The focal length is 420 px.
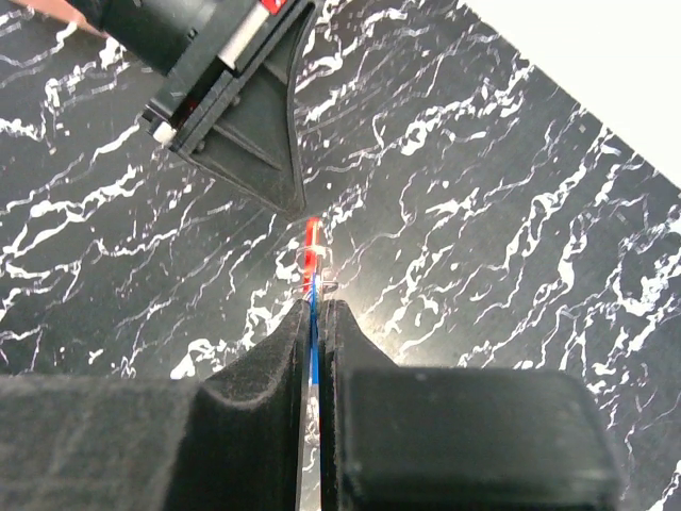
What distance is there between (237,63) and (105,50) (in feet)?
1.25

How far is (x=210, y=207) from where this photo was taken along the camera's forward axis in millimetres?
432

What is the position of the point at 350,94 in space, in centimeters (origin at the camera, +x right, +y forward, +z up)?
(1.0, 47.0, 18.6)

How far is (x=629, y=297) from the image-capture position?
1.449ft

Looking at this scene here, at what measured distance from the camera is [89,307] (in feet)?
1.32

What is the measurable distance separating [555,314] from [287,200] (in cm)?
32.7

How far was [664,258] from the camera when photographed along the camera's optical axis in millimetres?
454

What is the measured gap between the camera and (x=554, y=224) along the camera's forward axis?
0.45 meters

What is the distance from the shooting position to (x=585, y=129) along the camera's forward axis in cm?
48.1

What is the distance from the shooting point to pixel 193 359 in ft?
1.31

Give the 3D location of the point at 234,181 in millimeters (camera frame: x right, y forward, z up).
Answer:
(-59, 232, 43)

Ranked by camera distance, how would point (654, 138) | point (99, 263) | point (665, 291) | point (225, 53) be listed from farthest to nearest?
point (654, 138) → point (665, 291) → point (99, 263) → point (225, 53)

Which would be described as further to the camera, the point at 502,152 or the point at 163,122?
the point at 502,152

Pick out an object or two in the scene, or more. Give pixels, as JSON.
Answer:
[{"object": "key", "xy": [314, 319]}]

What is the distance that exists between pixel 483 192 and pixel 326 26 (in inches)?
10.48

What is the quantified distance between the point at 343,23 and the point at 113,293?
39.2cm

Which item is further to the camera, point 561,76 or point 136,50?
point 561,76

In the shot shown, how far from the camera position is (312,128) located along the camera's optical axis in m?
0.46
